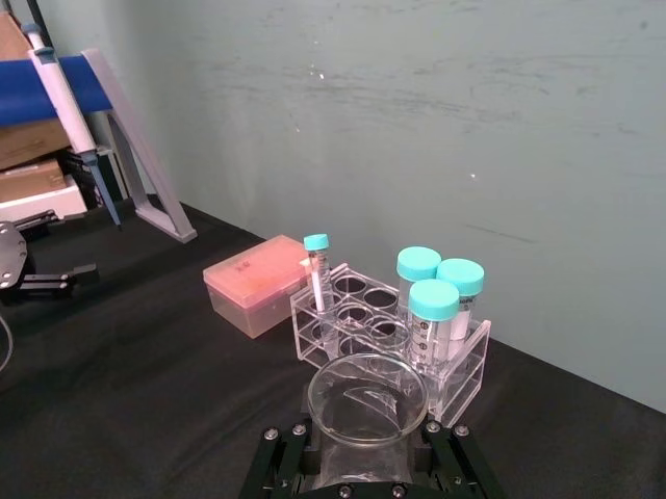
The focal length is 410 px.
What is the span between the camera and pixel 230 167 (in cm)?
113.1

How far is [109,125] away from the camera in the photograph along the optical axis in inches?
24.09

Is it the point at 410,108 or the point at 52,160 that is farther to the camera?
the point at 52,160

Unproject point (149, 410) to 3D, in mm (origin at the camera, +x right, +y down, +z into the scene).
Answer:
(-165, 144, 366)

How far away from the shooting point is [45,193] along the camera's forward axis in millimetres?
1618

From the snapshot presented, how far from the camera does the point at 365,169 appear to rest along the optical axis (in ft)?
2.619

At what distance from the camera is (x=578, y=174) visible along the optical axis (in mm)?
546

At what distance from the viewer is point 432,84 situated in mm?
633

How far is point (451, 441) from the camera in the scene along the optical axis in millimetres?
133

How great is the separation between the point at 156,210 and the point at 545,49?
2.084ft

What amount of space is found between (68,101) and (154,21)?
2.468 ft

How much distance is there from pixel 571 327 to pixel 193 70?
103.7cm

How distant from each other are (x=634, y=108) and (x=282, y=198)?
72.7 centimetres

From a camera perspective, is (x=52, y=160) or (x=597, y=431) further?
(x=52, y=160)

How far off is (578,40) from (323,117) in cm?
45.6

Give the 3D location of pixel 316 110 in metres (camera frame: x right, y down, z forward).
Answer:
(-0.031, -0.280, 0.819)

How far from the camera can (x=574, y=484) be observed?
0.940 feet

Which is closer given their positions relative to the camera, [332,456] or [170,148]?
[332,456]

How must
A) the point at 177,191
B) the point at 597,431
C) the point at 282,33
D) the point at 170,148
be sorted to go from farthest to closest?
the point at 177,191 > the point at 170,148 > the point at 282,33 > the point at 597,431

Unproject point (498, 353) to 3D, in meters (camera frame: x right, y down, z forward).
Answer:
(0.158, 0.098, 0.386)

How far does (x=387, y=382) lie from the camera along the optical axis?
0.153 m

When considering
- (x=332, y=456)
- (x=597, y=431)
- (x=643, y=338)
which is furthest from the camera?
(x=643, y=338)

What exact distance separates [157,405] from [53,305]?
0.847 ft
